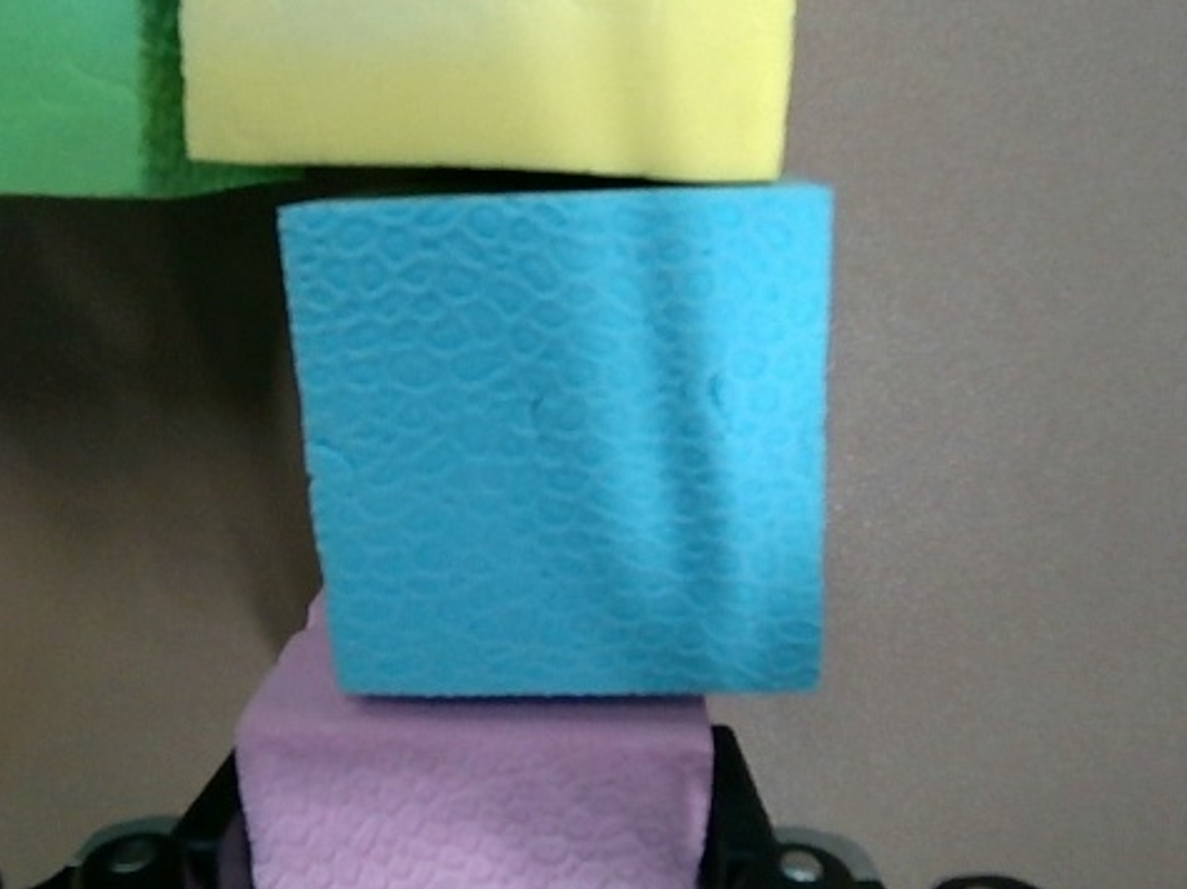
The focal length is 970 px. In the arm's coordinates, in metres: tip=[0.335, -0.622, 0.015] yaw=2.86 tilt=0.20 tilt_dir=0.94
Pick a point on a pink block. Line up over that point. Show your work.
Pink block: pixel (472, 885)
Spot straight below the gripper: (492, 798)
Error right in the picture ≈ 0.002 m
Error up in the picture ≈ 0.014 m, ignoring height (the point only appears below the landing spot because of the viewpoint)
Picture right, in the arm's axes = (cos(yaw), sin(yaw)) = (cos(2.86), sin(2.86)) = (-0.961, 0.278)
Picture up, in the arm's axes = (-sin(yaw), cos(yaw)) = (-0.278, -0.961)
Move = error right × picture right + error up × picture up = 0.002 × (-0.961, 0.278) + 0.014 × (-0.278, -0.961) = (-0.006, -0.013) m
Goal = tip + move = (0.335, -0.622) + (-0.006, -0.013) = (0.329, -0.635) m
Distance to move = √((-0.006)² + (-0.013)²) = 0.014 m
Lined up already (within 0.02 m)? 0.014 < 0.02, so yes
